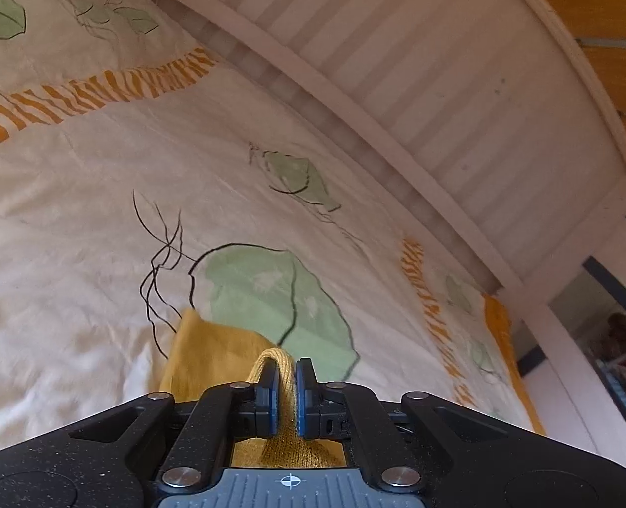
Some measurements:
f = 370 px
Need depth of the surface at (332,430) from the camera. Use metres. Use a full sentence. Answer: Seen from the camera, the surface at (332,430) lies at a depth of 0.095 m.
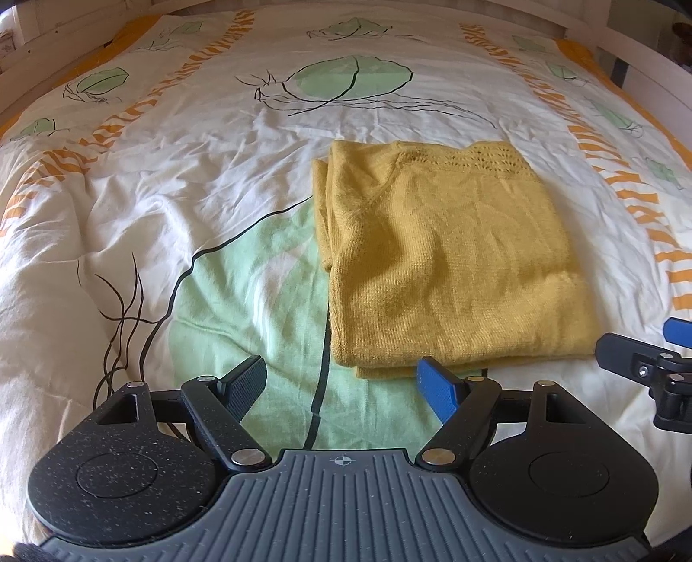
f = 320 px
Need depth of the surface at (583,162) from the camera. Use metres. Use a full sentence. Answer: Seen from the camera, the surface at (583,162) lies at a depth of 0.323 m.
